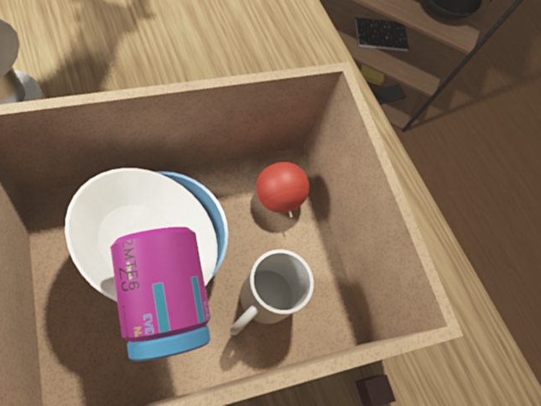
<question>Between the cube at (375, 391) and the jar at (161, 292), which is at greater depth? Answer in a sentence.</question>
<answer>The cube is deeper.</answer>
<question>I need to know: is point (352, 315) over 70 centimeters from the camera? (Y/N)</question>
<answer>N</answer>
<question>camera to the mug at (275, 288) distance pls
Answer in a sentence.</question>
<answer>Its depth is about 53.3 centimeters.</answer>
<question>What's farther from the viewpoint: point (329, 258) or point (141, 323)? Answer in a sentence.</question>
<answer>Point (329, 258) sits farther back.</answer>
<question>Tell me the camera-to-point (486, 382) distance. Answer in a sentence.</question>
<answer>Its depth is about 54.7 centimeters.</answer>
